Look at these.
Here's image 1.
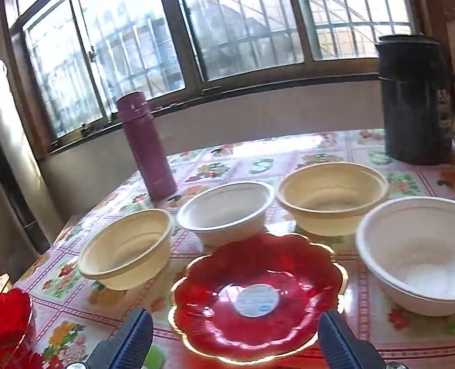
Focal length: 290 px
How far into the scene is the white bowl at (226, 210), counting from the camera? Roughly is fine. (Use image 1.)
Looks like 44 centimeters.

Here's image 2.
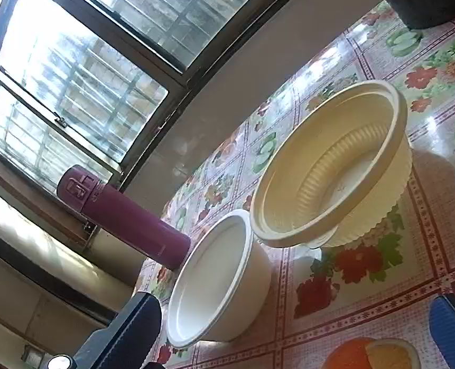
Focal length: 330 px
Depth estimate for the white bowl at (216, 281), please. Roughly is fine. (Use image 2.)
I'd say 31 centimeters.

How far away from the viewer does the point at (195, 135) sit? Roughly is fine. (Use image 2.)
142 centimeters or so.

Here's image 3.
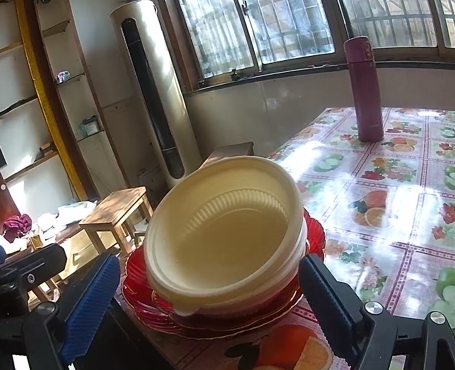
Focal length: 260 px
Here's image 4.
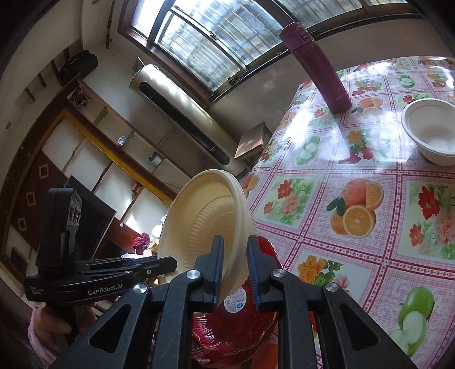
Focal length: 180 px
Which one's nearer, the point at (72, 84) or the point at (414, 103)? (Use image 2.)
The point at (414, 103) is closest.

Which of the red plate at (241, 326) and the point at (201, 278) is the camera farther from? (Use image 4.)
The red plate at (241, 326) is further.

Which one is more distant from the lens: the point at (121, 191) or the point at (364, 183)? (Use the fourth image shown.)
The point at (121, 191) is further.

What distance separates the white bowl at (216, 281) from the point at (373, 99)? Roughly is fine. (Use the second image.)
Around 22 centimeters.

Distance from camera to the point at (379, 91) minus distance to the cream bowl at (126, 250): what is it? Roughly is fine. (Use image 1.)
74 centimeters behind.

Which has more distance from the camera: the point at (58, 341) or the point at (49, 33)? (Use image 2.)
The point at (58, 341) is further.

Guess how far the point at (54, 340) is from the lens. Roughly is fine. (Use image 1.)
Approximately 27 centimeters.

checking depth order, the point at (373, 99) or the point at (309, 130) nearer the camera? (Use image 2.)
That's the point at (373, 99).

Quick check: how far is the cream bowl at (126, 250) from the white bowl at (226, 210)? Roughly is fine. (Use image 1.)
Best guess: 17 centimeters.

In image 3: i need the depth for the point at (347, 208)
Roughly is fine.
I'd estimate 32 centimeters.

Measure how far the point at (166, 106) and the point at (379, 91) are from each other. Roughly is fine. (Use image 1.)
Close to 111 centimeters.

